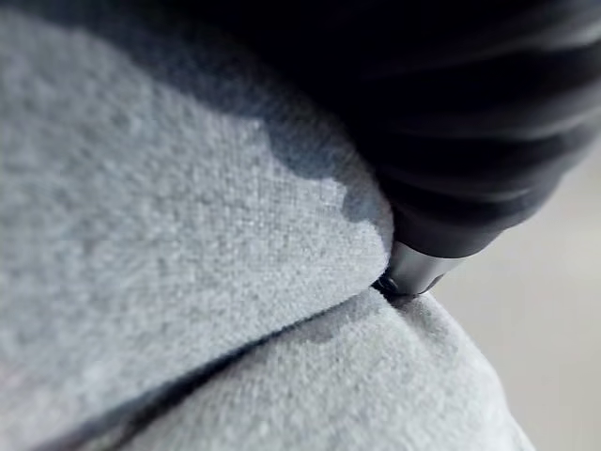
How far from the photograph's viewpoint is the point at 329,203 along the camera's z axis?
2.60 inches

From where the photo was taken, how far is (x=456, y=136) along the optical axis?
59 millimetres

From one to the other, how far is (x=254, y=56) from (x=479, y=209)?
61mm

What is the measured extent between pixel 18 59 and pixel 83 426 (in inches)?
2.24

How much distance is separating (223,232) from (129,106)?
0.082 ft

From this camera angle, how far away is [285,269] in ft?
0.217

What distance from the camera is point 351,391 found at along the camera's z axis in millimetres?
67

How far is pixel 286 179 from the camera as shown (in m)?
0.060

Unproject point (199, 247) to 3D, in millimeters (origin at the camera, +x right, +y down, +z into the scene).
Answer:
(-20, 3, 53)

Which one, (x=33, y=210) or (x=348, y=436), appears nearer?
(x=33, y=210)

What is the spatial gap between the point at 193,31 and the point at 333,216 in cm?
4.3

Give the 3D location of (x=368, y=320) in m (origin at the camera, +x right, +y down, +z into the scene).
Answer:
(0.016, 0.023, 0.077)

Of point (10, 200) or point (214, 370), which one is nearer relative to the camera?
point (10, 200)

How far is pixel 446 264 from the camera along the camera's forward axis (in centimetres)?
8.4

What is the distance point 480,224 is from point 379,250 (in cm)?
2.6

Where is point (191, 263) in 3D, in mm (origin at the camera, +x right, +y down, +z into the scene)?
(-22, 5, 53)

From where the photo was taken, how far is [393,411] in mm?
66

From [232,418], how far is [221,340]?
1.5cm

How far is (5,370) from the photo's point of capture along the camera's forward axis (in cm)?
3.9

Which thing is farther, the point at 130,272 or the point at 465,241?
the point at 465,241

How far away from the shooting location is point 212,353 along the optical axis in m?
0.061
